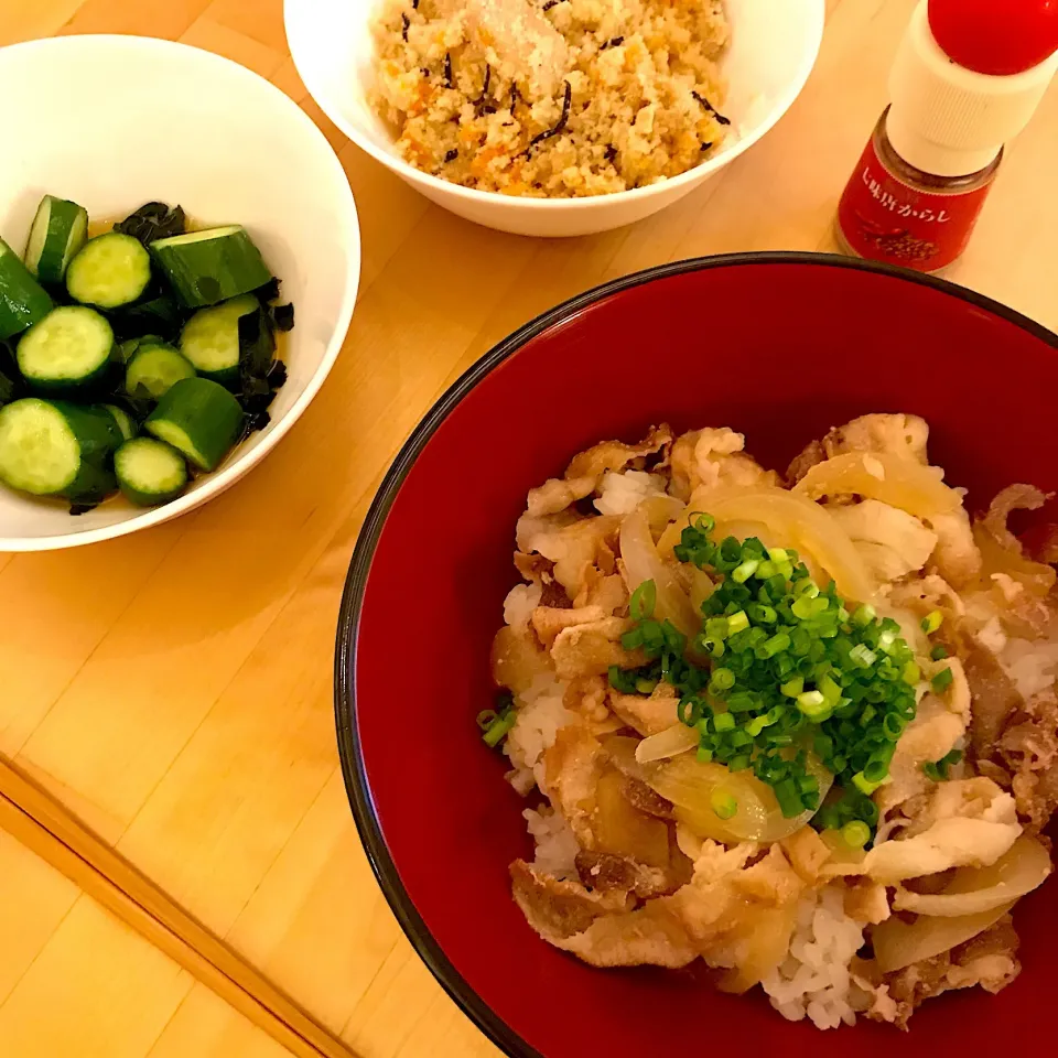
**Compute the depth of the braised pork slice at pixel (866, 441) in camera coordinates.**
It's roughly 36.4 cm from the lens.

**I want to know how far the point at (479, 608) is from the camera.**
Depth: 36.8 cm.

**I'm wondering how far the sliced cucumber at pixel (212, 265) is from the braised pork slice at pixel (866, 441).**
Roughly 17.4 cm in a straight line.

